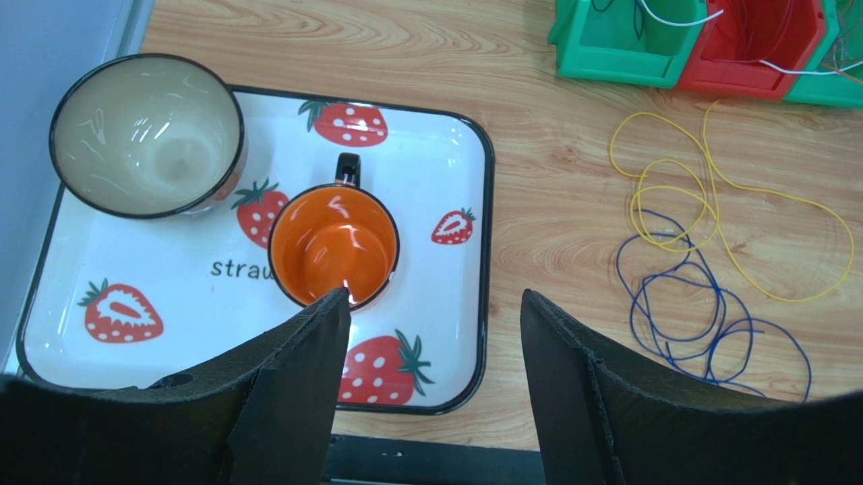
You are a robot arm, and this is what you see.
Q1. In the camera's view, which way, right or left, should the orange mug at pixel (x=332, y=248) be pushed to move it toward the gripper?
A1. right

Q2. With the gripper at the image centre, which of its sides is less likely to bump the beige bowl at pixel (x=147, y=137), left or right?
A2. right

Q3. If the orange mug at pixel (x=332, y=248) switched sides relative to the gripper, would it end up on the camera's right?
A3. yes

